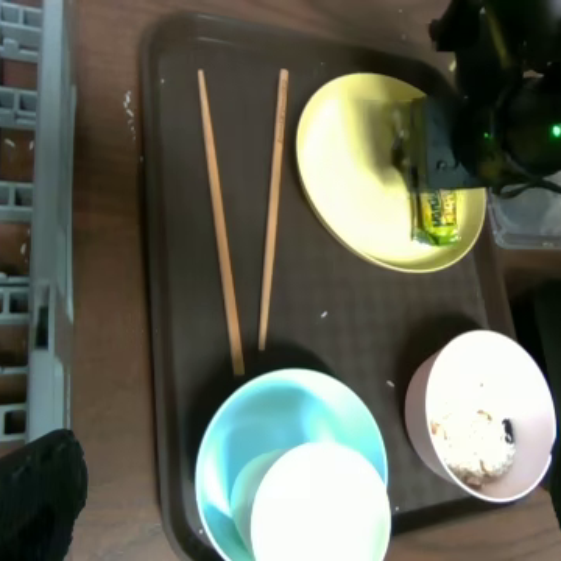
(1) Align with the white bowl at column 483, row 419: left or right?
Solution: right
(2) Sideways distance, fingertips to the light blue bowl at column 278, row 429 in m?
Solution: left: 0.024 m
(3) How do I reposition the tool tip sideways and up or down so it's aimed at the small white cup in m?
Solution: right: 0.003 m, down: 0.140 m
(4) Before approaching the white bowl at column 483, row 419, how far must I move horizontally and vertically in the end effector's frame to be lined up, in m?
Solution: right: 0.133 m, down: 0.199 m
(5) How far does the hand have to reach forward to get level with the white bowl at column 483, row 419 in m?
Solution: 0.238 m
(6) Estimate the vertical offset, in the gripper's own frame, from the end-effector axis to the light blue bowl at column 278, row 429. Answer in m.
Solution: down: 0.165 m
